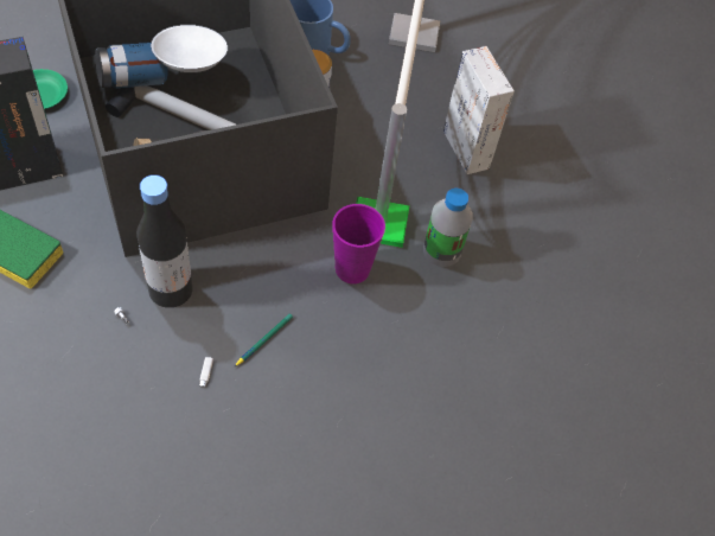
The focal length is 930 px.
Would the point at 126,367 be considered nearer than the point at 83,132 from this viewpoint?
Yes

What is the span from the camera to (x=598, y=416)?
48.05 inches

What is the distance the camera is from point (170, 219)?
3.685 feet

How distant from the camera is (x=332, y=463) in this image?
3.790 ft

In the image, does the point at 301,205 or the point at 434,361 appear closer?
the point at 434,361

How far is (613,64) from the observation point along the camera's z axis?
1.584 meters

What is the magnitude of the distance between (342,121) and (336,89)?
69mm

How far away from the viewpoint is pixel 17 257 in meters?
1.247

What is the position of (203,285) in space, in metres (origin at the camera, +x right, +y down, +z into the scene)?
(-0.213, 0.024, 1.280)

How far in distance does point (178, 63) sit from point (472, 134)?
1.485 feet

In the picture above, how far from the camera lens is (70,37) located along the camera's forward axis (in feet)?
3.975

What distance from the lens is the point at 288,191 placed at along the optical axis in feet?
4.258

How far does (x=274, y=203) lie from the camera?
1.309 meters

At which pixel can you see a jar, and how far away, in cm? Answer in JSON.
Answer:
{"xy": [129, 67], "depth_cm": 137.9}

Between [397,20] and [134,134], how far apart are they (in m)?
0.492

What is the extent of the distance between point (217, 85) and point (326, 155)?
0.316 meters

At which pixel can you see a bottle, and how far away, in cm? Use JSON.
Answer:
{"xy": [448, 229], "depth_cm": 125.4}

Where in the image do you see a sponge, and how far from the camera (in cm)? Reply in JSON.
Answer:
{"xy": [13, 248], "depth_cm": 125.4}

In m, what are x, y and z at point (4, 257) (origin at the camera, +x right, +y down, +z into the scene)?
(-0.476, -0.014, 1.245)

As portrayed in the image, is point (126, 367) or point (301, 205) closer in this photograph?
point (126, 367)
